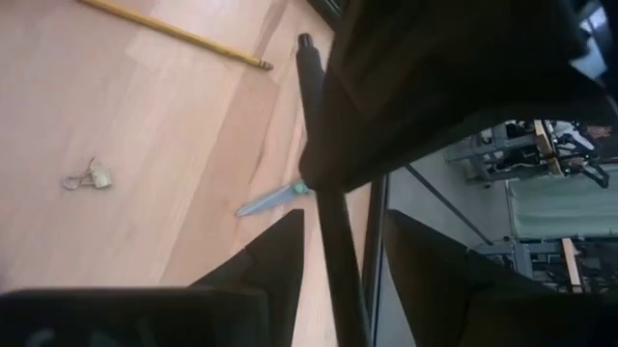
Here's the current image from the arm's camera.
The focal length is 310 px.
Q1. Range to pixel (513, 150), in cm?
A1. 291 centimetres

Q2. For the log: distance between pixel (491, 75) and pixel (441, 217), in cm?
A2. 283 centimetres

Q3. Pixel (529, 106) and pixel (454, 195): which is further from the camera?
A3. Pixel (454, 195)

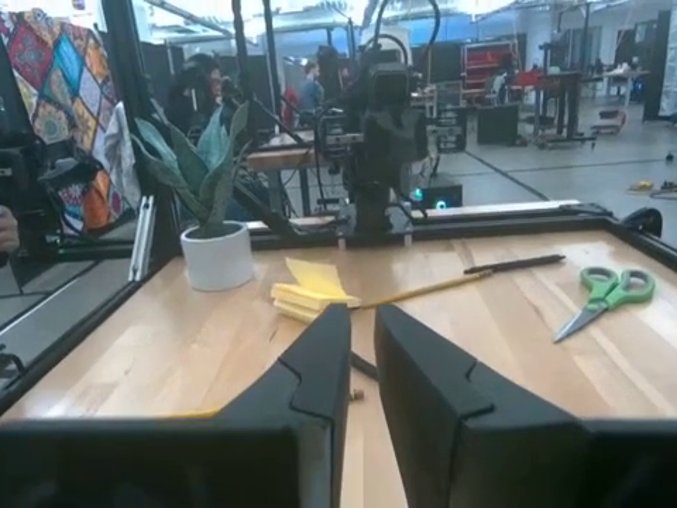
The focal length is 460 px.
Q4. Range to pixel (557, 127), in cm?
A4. 500 centimetres

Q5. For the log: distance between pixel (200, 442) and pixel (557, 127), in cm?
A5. 568 centimetres

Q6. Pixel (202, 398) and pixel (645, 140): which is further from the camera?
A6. Pixel (645, 140)

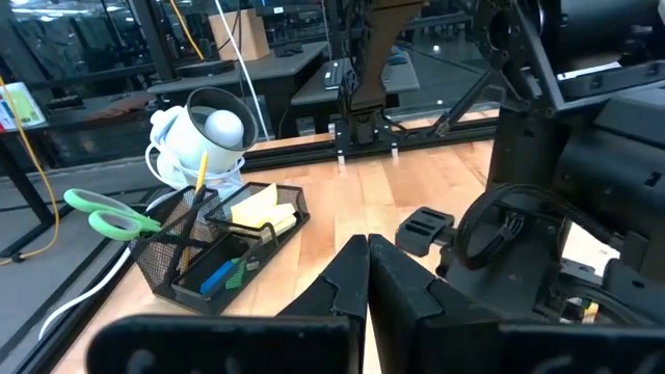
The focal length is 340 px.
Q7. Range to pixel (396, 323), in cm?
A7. 7 centimetres

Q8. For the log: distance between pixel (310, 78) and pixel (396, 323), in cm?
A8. 111 centimetres

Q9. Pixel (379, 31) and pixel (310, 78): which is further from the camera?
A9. Pixel (310, 78)

